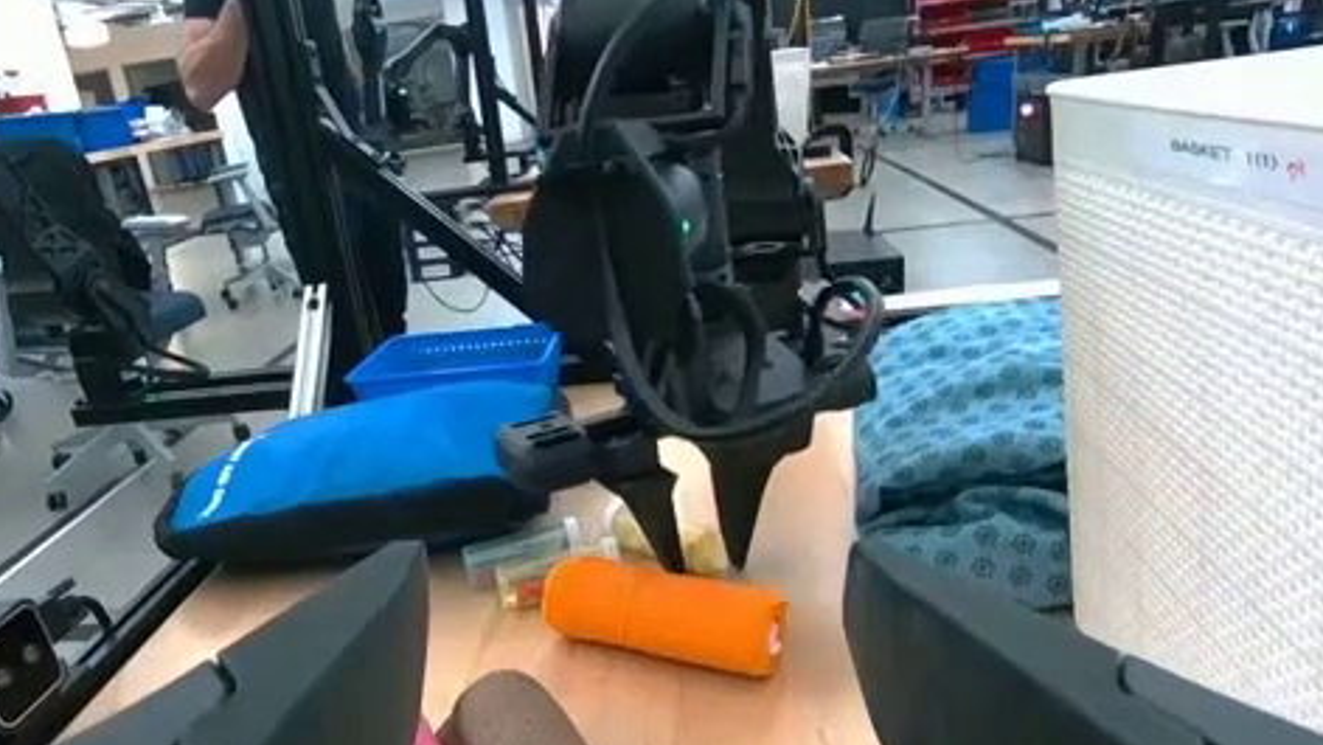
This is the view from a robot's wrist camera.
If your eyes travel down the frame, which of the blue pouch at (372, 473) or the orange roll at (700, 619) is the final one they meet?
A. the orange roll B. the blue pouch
A
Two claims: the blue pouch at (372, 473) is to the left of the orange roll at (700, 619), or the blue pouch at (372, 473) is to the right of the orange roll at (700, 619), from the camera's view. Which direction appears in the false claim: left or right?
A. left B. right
B
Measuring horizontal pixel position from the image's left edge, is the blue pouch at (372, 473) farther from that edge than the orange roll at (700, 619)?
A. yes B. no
B
